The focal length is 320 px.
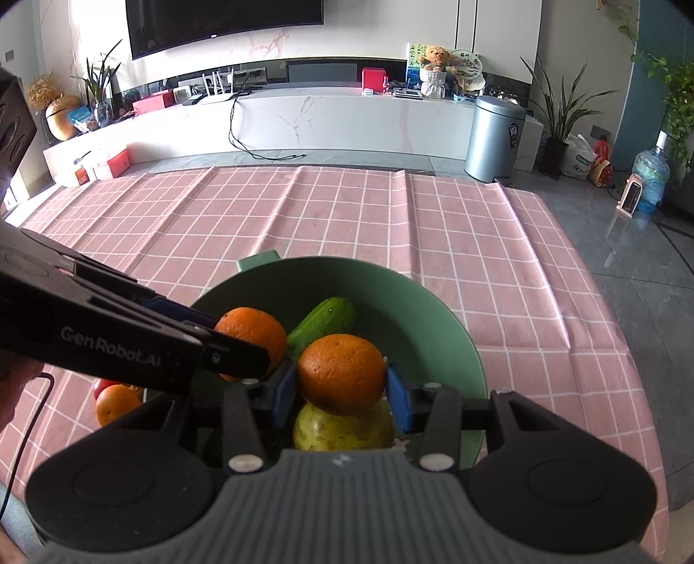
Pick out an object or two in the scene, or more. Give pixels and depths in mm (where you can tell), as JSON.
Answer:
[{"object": "metal bin", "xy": [495, 139], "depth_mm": 1244}, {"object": "green colander bowl", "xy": [438, 317], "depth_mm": 209}, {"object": "yellow-green fruit", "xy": [343, 427], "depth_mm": 168}, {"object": "red fruit", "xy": [104, 384]}, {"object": "cucumber", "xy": [323, 319], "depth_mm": 221}]

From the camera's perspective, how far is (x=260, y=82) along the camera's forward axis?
1.573 m

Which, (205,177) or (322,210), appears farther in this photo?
(205,177)

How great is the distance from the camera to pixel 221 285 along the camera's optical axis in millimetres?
219

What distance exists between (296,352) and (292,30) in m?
1.868

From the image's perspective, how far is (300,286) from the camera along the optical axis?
0.799ft

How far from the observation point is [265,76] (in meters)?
1.555

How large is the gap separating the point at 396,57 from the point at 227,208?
5.198ft

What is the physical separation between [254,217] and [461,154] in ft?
4.911

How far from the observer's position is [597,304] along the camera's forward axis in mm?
311

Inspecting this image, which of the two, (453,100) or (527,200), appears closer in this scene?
(527,200)

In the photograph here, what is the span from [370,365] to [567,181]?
2069 millimetres

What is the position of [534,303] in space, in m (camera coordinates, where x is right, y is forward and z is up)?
(0.211, 0.314, -0.013)

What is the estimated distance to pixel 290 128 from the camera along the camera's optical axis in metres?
1.548

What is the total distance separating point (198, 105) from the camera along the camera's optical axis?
4.758 feet

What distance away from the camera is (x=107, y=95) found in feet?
4.877

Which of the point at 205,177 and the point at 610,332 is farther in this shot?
the point at 205,177

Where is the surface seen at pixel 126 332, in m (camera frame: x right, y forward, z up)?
(-0.061, 0.077, -0.011)
